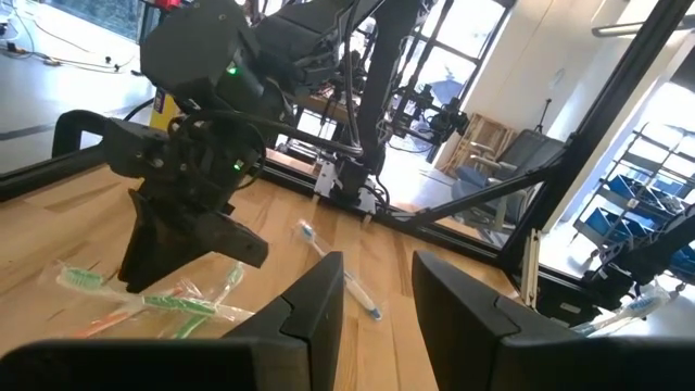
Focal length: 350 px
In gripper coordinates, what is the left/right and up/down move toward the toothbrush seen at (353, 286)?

6 mm to the left / 210 mm down

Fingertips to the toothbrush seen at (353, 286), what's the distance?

365 mm

